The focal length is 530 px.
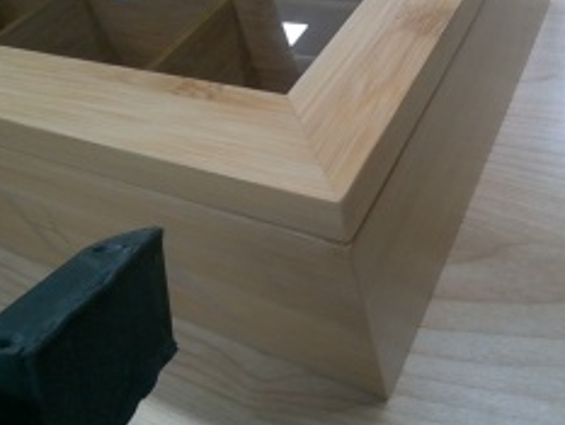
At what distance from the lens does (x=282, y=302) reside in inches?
5.27

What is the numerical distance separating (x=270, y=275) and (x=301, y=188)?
35 millimetres

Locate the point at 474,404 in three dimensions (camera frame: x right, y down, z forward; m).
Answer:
(0.055, 0.055, 0.144)

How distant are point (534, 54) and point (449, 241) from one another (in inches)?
4.80

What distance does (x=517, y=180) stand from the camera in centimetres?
19.1

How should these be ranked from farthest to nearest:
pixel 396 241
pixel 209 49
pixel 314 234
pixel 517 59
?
pixel 517 59 → pixel 209 49 → pixel 396 241 → pixel 314 234

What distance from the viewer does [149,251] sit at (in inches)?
3.25

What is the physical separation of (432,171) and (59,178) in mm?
98

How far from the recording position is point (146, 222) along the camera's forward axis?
0.460ft

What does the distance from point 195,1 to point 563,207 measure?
5.86 inches

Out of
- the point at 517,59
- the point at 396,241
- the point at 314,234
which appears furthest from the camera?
the point at 517,59

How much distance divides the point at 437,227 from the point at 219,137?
0.08m

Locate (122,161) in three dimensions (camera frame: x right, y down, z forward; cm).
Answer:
(-3.5, -1.1, 12.3)

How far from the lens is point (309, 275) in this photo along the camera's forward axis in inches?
4.58

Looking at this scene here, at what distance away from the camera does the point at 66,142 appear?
0.13 m

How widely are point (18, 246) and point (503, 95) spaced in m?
0.20

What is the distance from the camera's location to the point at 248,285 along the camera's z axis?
13.6 centimetres

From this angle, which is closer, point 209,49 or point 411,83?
point 411,83

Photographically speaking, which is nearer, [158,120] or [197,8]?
[158,120]

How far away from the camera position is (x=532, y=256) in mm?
169

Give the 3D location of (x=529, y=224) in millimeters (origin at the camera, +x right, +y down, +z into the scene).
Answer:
(88, 4, 178)

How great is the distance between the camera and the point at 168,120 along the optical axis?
0.398 feet
